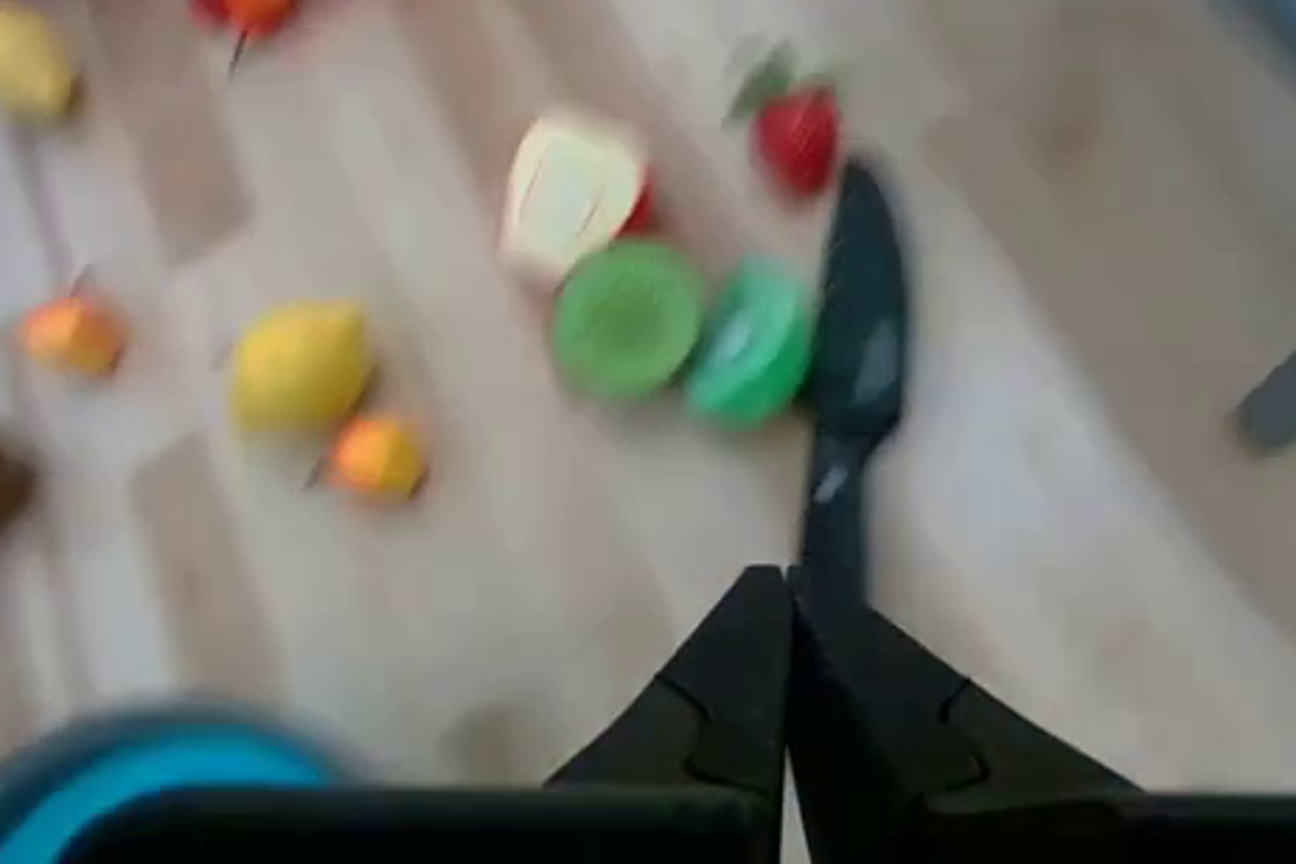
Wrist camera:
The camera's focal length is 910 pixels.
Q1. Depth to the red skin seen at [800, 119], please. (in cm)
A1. 30.0cm.

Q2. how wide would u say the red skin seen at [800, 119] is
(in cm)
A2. 2.8cm.

